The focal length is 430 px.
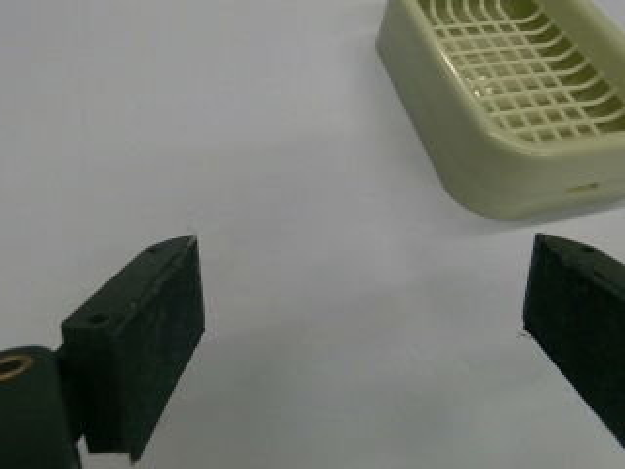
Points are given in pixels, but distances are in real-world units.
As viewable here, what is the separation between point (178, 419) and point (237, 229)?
0.205 feet

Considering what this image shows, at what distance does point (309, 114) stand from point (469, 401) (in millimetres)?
126

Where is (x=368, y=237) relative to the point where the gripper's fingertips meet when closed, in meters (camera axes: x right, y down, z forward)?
(0.008, -0.007, 0.036)

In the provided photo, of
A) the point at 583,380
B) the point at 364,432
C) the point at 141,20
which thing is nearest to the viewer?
the point at 583,380

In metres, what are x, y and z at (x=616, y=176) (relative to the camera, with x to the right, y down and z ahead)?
(0.109, -0.021, 0.150)

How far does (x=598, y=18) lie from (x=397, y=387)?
0.572 ft

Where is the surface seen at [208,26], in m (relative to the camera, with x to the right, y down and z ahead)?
(-0.052, -0.104, 0.212)

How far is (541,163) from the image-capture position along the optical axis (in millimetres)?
134

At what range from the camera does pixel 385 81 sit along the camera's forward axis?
0.641ft

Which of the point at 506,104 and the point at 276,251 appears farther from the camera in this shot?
the point at 506,104

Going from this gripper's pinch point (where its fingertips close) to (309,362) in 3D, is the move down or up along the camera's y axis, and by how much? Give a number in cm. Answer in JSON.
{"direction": "down", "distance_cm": 3.0}

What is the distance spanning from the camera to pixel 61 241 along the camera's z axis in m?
0.143

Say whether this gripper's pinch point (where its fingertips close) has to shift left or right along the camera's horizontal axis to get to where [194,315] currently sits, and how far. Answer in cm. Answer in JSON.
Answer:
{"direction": "left", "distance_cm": 3.7}

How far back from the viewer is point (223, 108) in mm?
181

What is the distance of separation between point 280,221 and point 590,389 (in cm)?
10.3

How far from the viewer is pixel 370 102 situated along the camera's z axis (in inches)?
7.38

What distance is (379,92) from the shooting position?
0.626 feet

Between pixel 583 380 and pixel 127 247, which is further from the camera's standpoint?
pixel 127 247

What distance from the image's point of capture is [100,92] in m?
0.183

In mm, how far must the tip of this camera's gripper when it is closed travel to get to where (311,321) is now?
29

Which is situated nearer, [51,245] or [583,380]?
[583,380]

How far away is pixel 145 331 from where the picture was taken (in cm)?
7.2

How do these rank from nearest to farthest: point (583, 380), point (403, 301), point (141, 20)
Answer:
1. point (583, 380)
2. point (403, 301)
3. point (141, 20)

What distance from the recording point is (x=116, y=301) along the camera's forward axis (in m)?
0.070

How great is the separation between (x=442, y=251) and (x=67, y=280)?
0.124m

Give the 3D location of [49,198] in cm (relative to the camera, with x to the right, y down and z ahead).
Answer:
(-9.4, -1.3, 15.3)

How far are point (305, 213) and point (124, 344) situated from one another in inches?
3.75
